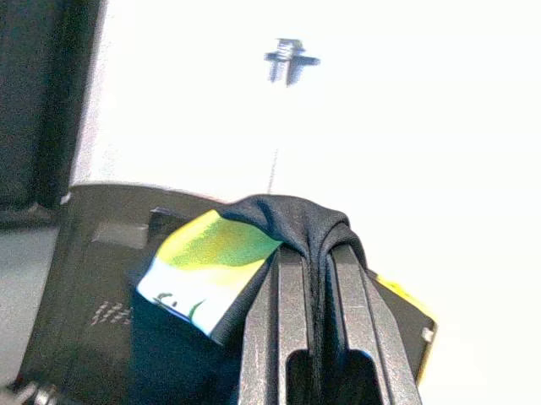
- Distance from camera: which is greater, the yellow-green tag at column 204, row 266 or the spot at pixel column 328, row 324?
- The yellow-green tag at column 204, row 266, it's more distant.
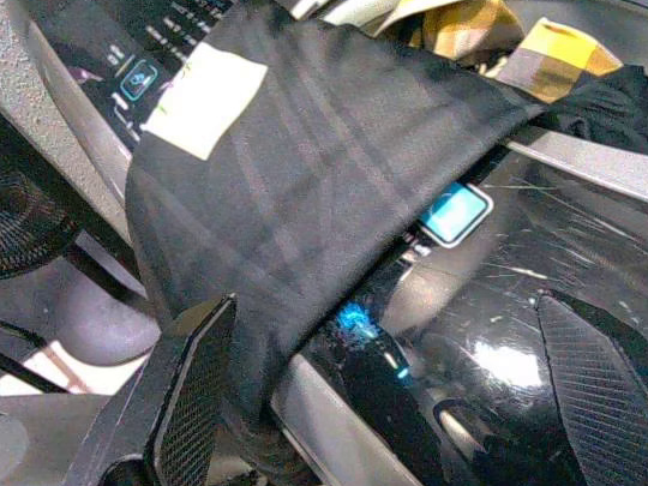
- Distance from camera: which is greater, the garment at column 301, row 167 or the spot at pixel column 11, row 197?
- The spot at pixel column 11, row 197, it's more distant.
